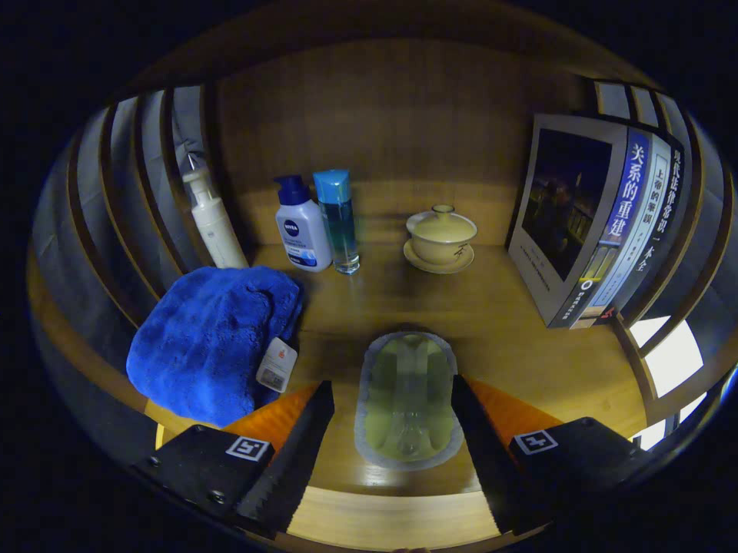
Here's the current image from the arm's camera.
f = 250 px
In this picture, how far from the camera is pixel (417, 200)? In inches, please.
12.5 inches

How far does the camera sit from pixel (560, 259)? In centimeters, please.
19.3 centimeters

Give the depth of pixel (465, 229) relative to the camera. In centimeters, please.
26.1 centimeters

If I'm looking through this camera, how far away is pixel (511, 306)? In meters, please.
0.244 meters

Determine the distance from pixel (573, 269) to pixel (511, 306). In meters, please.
0.090 meters

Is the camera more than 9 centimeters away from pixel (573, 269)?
yes

